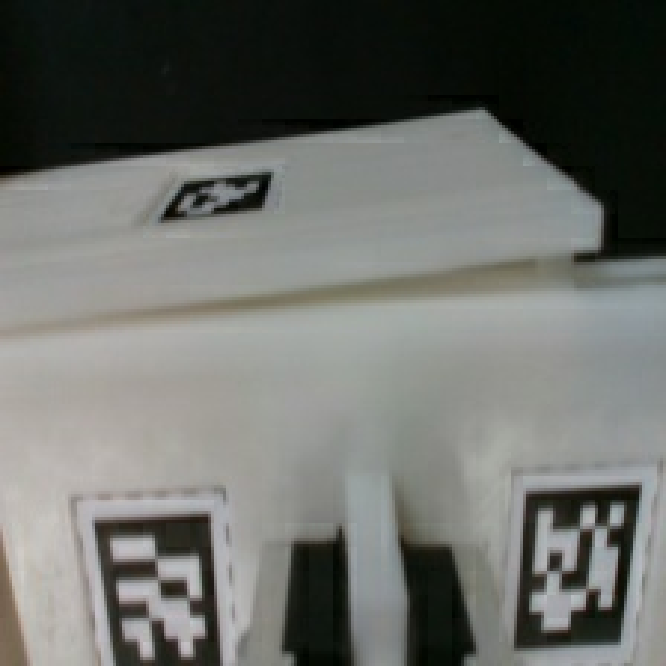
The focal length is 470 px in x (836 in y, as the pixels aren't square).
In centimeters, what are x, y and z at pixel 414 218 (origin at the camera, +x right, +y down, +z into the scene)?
(1.2, -1.0, 7.4)

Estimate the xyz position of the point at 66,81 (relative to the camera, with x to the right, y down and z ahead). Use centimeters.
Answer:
(-6.9, -3.5, 11.9)

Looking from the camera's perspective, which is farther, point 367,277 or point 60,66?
point 60,66

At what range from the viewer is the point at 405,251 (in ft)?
0.233

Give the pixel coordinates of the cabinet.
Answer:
[328,328]

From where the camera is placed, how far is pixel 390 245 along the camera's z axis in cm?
7.1

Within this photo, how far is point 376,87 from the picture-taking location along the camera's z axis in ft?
0.396

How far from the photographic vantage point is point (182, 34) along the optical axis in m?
0.117

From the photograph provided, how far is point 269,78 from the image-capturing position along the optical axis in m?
0.120

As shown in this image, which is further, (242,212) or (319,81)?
(319,81)

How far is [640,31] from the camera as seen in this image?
0.119 m

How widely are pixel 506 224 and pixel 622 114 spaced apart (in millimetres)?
76

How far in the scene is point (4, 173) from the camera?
12.4 cm

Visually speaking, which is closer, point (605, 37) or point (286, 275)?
point (286, 275)

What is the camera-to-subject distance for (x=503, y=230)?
71 millimetres

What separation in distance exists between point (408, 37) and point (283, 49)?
0.031m

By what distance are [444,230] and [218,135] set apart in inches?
2.88
